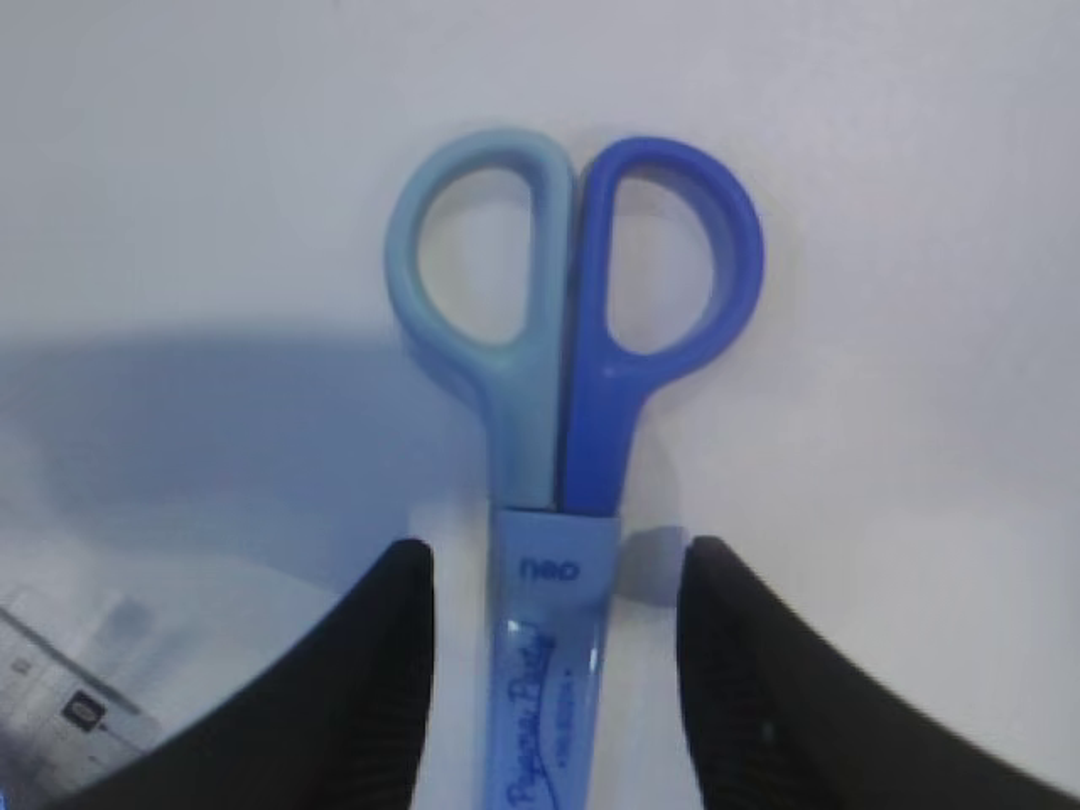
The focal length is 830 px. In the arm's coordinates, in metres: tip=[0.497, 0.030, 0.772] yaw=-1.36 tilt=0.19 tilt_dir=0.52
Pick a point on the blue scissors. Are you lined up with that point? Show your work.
Blue scissors: pixel (566, 388)
Spot straight below the gripper: (560, 609)
Gap right in the picture ~ 0.000 m
Gap up in the picture ~ 0.033 m
Picture right, in the arm's axes = (cos(yaw), sin(yaw)) = (cos(-1.36), sin(-1.36)) = (0.209, -0.978)
Picture up, in the arm's axes = (-sin(yaw), cos(yaw)) = (0.978, 0.209)
Move = gap right * picture right + gap up * picture up = 0.000 * (0.209, -0.978) + 0.033 * (0.978, 0.209) = (0.032, 0.007) m
Target = tip + move = (0.497, 0.030) + (0.032, 0.007) = (0.529, 0.037) m
Length of the move = sqrt(0.032**2 + 0.007**2) = 0.033 m
Lined up (within 0.02 m)? 0.033 >= 0.02, so no
